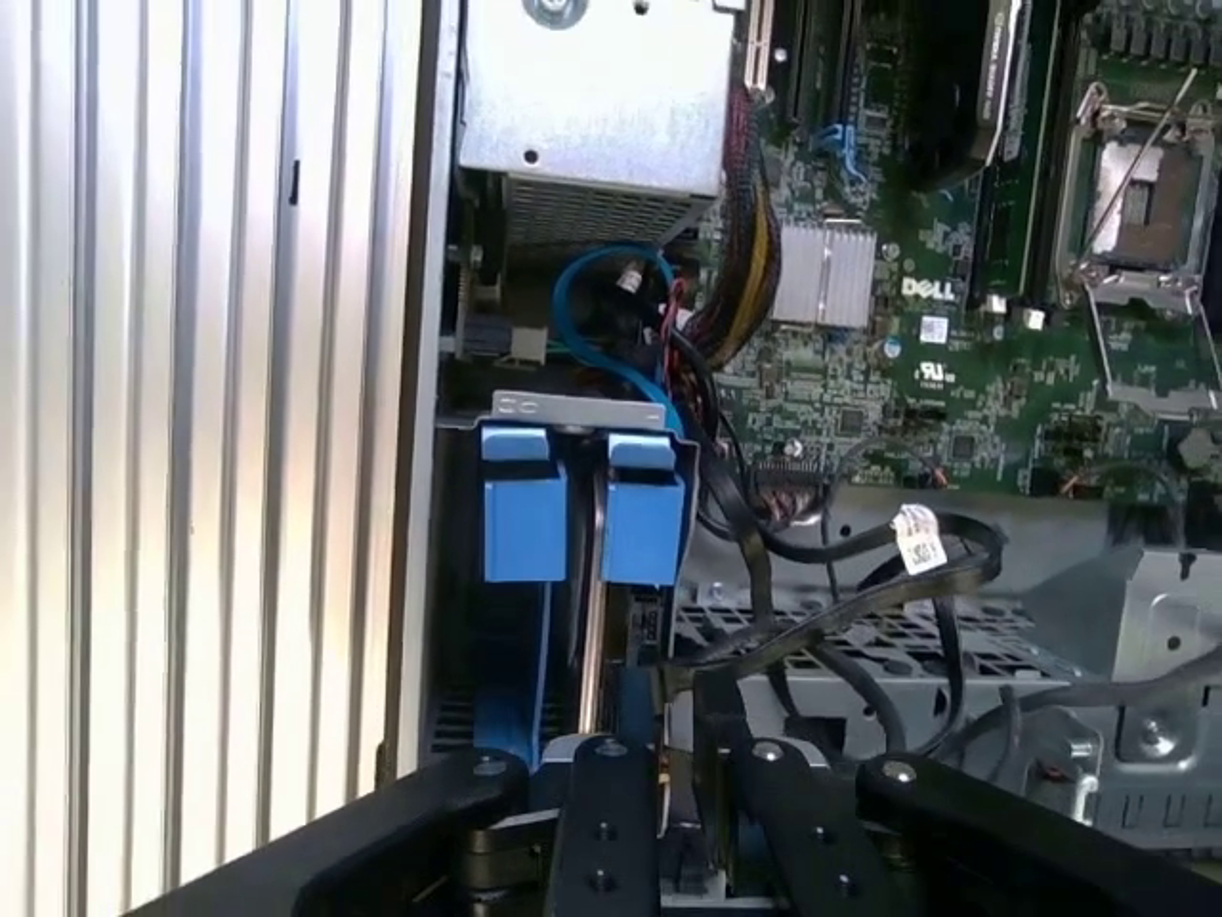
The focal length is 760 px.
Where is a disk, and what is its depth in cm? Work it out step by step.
Position in the image: (610, 575)
Edge pixels: (641, 584), (648, 434)
Size in pixels = √((648 - 641)² + (584 - 434)²) = 150 px
Actual size ≈ 4.0 cm
Distance from the camera = focal length · actual size / size in pixels = 760 · 4.0 / 150 = 20.3 cm
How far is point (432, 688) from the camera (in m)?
0.264
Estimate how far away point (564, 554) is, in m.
0.197
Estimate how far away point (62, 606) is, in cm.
32.5
